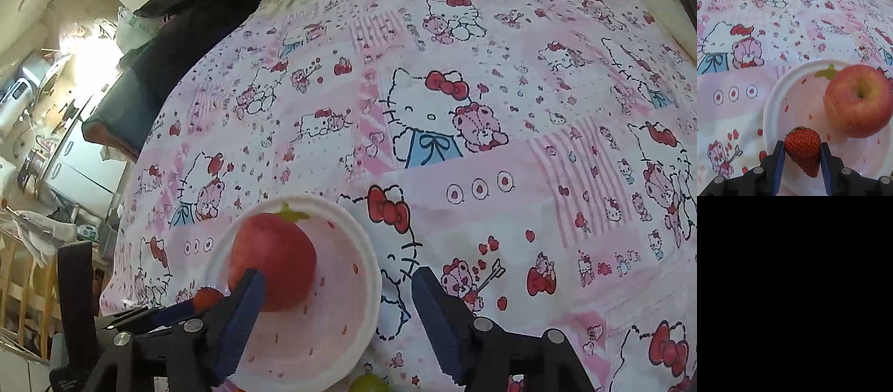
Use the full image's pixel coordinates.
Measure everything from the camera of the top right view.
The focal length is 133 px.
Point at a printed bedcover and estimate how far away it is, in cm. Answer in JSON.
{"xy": [714, 86], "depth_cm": 13.8}
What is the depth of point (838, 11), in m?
0.25
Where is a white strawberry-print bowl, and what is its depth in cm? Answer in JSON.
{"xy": [775, 103], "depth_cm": 14.6}
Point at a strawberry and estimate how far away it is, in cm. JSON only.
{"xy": [803, 149], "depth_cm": 10.5}
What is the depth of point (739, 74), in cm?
14.9
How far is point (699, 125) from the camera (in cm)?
12.9
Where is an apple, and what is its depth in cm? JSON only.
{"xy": [859, 100], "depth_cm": 11.4}
